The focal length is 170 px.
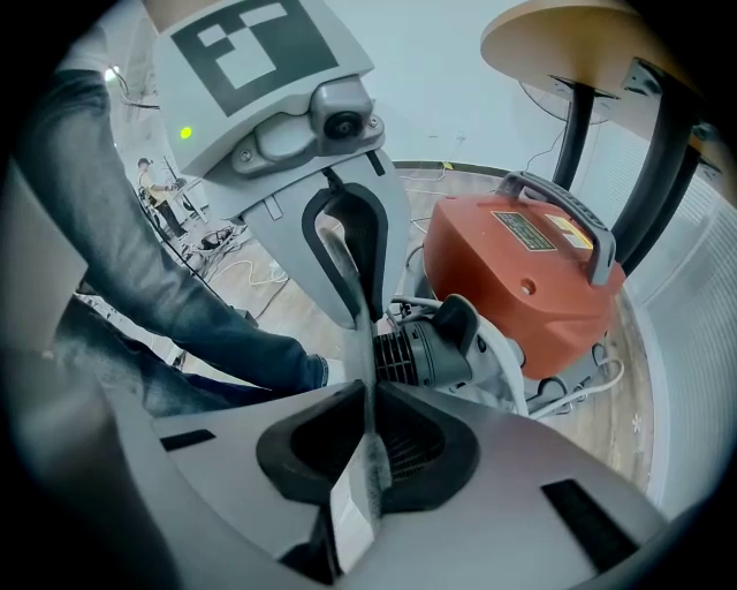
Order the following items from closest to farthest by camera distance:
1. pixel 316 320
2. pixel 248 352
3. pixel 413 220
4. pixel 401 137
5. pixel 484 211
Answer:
pixel 484 211 → pixel 248 352 → pixel 316 320 → pixel 413 220 → pixel 401 137

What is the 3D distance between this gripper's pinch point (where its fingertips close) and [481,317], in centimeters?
9.1

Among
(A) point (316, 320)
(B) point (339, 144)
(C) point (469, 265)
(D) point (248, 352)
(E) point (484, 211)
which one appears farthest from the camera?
(A) point (316, 320)

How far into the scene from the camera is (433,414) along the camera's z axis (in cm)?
4.8

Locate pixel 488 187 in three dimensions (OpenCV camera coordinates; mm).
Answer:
(970, -899, 1141)

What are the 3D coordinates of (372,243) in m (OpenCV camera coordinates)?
(0.000, -0.038, 0.125)

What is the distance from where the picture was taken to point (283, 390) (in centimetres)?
39.5

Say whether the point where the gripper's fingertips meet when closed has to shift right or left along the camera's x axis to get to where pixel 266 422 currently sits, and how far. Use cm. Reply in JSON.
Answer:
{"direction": "left", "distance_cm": 2.4}

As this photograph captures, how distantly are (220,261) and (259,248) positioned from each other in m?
0.417

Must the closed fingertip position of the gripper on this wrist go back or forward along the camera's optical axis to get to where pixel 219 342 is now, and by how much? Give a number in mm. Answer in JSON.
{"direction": "forward", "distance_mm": 167}

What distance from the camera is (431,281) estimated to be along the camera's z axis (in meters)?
0.167

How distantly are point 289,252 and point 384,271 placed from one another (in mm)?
67

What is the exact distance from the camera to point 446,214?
0.136 metres

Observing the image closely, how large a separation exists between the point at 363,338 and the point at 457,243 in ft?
0.324

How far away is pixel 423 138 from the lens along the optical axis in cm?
131.4

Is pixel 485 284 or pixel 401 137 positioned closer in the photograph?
pixel 485 284

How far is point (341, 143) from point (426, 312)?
0.472 ft

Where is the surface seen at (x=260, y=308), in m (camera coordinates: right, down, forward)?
(-0.507, 0.059, 0.712)

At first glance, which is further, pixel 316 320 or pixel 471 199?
pixel 316 320

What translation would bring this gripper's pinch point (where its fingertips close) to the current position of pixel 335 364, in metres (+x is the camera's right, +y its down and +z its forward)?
(-0.105, 0.161, 0.401)

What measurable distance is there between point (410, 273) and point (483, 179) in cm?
173.2

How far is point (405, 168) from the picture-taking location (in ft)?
5.181

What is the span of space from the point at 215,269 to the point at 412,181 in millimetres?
1728

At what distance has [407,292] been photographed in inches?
9.84

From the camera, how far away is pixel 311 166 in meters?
0.095

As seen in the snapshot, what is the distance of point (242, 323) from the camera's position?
1.090 feet

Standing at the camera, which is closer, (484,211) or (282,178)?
(282,178)
